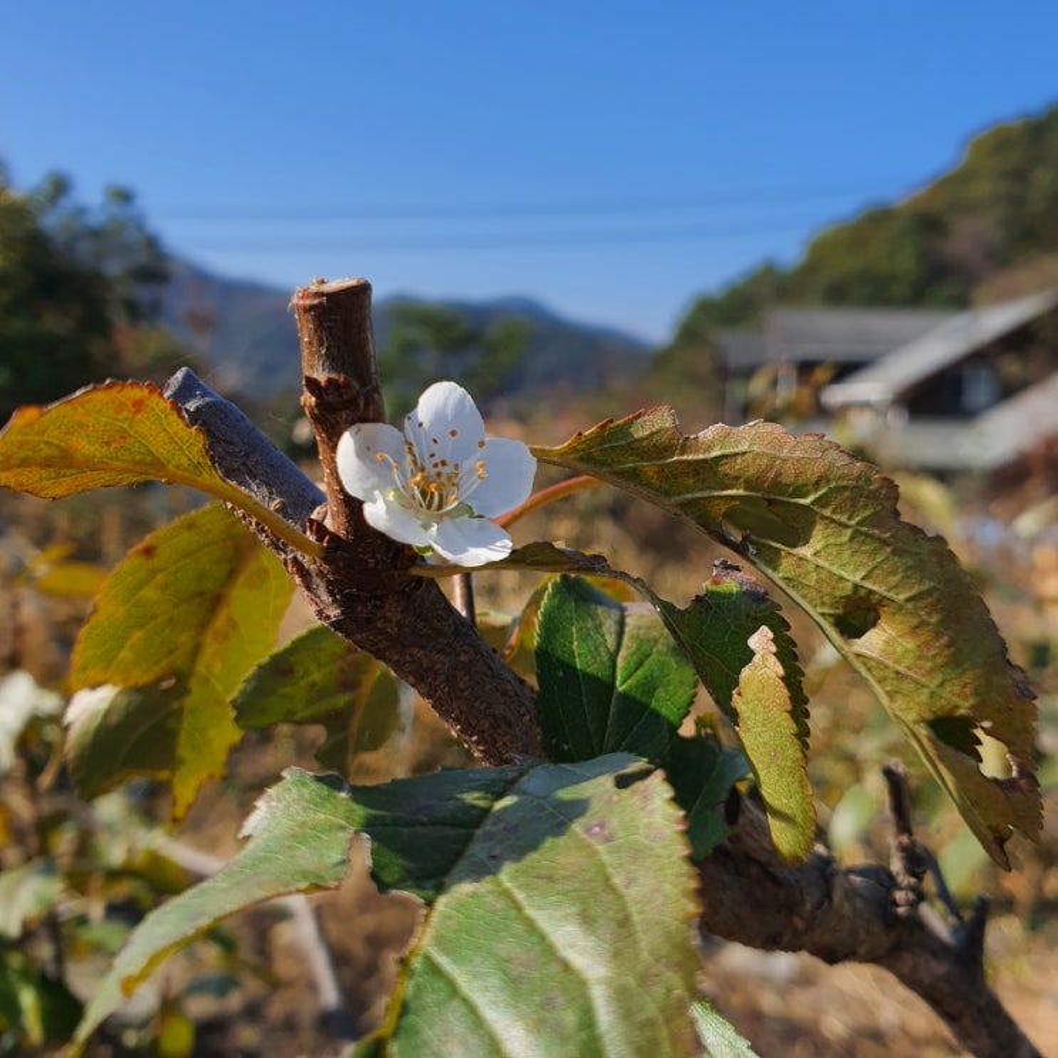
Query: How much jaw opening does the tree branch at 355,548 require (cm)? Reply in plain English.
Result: roughly 1.1 cm
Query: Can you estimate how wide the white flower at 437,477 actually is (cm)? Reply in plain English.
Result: 2.3 cm wide.
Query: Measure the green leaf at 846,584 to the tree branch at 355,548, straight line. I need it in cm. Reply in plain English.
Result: Somewhere around 6.1 cm.
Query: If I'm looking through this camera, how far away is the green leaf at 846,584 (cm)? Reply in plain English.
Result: Around 18.4 cm.
